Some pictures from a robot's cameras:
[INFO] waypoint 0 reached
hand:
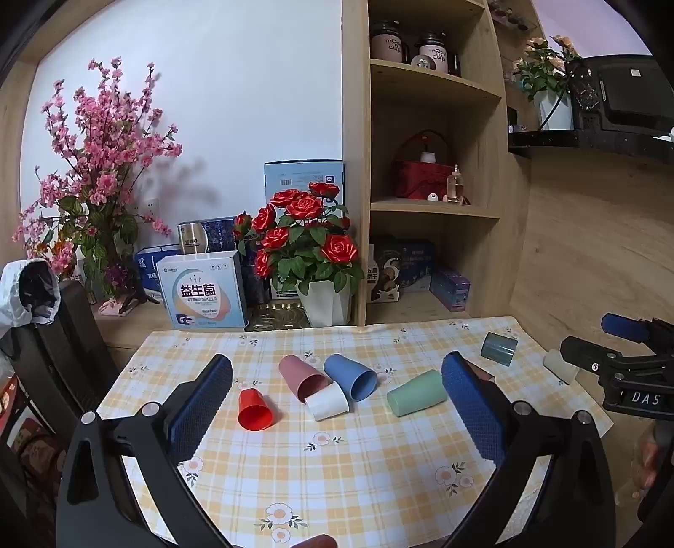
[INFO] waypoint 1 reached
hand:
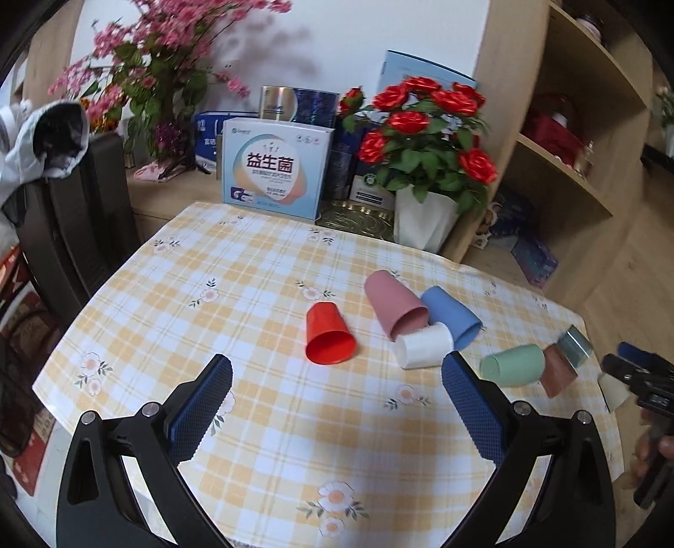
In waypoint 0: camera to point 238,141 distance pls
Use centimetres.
83
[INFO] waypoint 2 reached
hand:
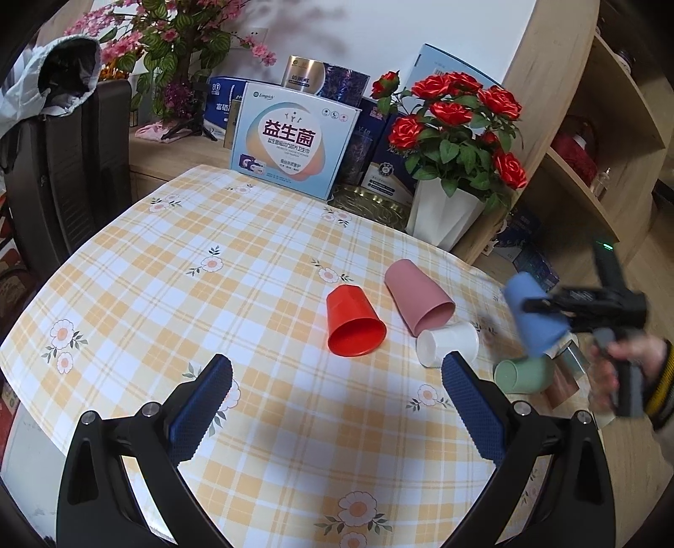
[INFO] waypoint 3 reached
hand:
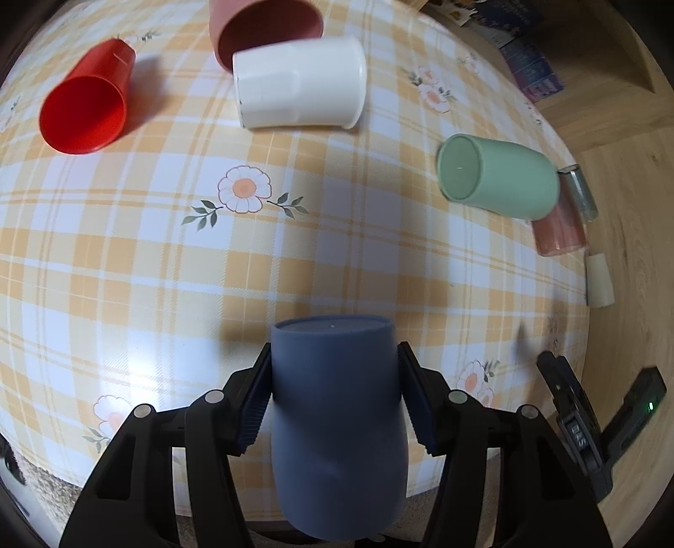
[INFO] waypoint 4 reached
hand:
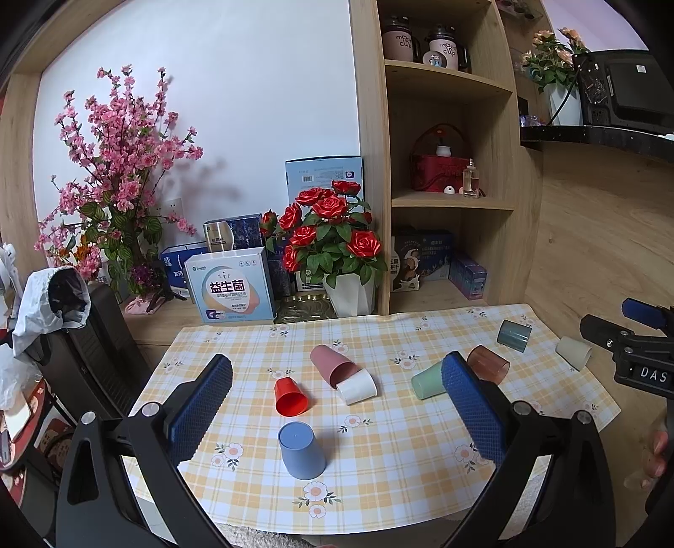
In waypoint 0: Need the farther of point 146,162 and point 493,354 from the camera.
point 146,162
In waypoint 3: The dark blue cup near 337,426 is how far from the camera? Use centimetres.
8
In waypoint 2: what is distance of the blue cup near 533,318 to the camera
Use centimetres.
25
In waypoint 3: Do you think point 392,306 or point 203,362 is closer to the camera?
point 203,362
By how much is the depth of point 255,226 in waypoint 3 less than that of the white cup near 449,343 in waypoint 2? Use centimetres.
16
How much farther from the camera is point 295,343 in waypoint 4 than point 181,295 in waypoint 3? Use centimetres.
57
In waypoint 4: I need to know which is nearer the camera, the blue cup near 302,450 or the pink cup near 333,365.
blue cup
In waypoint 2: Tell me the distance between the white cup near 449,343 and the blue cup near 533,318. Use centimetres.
12
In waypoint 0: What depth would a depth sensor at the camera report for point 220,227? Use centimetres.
78
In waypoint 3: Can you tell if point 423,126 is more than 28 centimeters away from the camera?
No
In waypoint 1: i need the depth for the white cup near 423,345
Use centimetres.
33
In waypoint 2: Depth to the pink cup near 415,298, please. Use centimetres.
33
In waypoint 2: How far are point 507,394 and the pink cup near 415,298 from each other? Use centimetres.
24
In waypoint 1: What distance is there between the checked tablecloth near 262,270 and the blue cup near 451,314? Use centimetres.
33
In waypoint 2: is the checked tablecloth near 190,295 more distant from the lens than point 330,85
No
